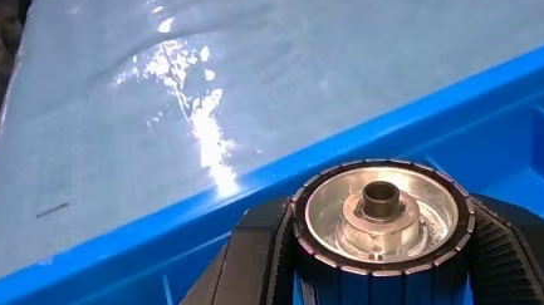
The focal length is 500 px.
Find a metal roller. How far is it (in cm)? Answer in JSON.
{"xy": [382, 226], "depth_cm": 8.7}
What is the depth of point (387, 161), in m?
0.103
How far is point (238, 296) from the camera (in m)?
0.068
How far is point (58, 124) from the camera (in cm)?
37.1
